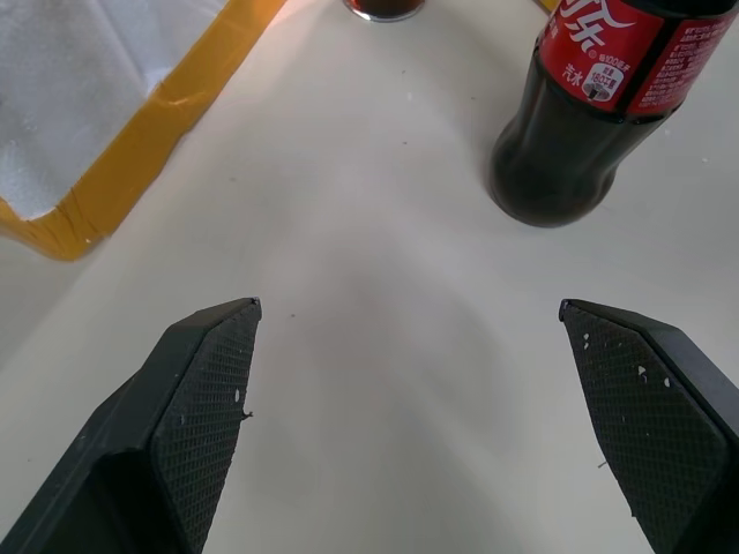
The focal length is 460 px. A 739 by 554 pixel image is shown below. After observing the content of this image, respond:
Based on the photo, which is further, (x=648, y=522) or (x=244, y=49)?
(x=244, y=49)

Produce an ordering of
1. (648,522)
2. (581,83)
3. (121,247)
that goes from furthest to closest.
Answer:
(121,247) → (581,83) → (648,522)

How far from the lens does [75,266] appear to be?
0.202 m

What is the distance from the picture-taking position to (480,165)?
0.733 feet

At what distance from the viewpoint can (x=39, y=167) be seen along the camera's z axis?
0.175 meters

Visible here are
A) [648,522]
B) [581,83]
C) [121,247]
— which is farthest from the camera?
[121,247]

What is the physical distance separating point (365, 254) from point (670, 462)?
0.487 feet

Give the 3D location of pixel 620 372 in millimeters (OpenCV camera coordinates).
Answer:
(44, 16, 80)

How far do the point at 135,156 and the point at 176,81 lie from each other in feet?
0.135

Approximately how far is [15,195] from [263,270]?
10.2 centimetres

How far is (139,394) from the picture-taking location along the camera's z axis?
0.063 m

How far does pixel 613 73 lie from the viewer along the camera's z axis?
135mm

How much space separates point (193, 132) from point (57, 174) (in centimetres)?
7.0

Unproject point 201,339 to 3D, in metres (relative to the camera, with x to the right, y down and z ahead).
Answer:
(-0.027, 0.010, 0.074)

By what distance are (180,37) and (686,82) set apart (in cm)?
20.5

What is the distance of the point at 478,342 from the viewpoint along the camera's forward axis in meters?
0.185

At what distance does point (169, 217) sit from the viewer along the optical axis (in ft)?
0.697

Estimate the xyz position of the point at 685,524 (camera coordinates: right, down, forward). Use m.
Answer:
(0.045, 0.035, 0.063)

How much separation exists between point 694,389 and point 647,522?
0.024 metres

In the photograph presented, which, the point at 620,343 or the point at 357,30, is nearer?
the point at 620,343

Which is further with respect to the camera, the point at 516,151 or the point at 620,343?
the point at 516,151

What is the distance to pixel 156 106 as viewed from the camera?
0.694 ft

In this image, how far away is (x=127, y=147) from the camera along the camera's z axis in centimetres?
20.6
